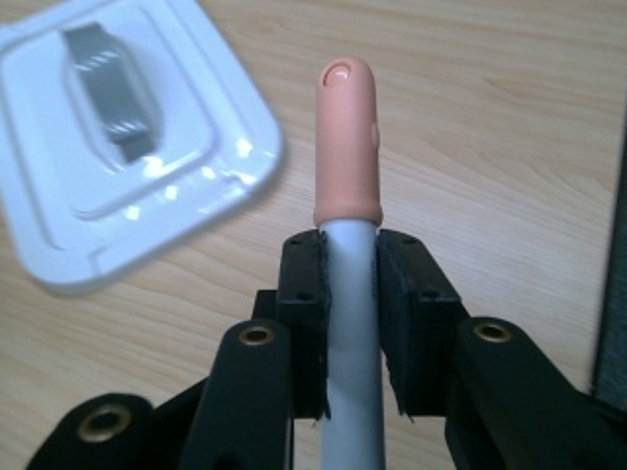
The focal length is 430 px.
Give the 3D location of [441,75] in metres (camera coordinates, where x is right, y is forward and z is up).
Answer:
(0.082, 0.273, 0.103)

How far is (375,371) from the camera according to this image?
9.0 cm

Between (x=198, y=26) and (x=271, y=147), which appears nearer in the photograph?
(x=271, y=147)

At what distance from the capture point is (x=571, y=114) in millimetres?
250

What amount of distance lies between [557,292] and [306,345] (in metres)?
0.18

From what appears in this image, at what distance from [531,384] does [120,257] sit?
22.3 centimetres

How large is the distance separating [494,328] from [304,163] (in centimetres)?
19.8

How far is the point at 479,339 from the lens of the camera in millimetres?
68

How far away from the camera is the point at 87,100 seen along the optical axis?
0.937 feet

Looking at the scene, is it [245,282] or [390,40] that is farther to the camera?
[390,40]

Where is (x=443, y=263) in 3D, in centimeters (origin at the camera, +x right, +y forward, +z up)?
(6.8, 22.2, -1.5)

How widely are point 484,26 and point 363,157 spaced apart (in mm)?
238

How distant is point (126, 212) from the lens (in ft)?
0.82

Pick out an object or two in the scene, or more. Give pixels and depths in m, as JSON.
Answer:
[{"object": "peach-capped marker", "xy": [347, 147], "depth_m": 0.108}]

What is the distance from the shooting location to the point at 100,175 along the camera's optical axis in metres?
0.26

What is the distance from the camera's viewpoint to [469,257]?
22.2 cm

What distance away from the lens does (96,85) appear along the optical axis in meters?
0.24

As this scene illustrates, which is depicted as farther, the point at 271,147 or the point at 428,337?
the point at 271,147
